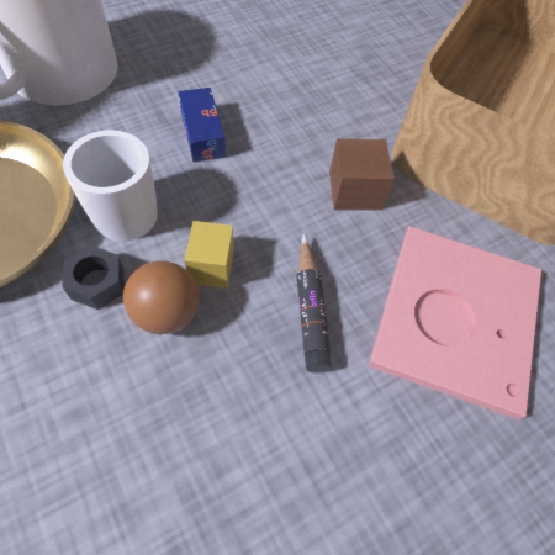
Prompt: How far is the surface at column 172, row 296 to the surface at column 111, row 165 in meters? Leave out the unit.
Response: 0.11

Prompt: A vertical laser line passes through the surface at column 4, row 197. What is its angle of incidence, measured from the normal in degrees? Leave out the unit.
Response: 0

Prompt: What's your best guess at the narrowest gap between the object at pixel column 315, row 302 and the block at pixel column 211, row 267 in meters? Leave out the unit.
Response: 0.04

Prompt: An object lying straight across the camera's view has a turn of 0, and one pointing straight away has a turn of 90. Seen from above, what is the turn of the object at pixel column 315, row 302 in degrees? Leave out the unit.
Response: 86

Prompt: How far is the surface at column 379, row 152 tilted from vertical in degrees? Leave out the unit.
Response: 90

